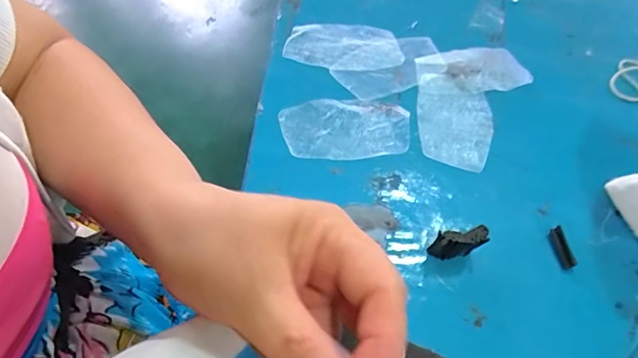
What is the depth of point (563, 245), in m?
0.28
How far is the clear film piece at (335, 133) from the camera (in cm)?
33.2
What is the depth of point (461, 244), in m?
0.27
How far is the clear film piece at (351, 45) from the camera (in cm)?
38.0
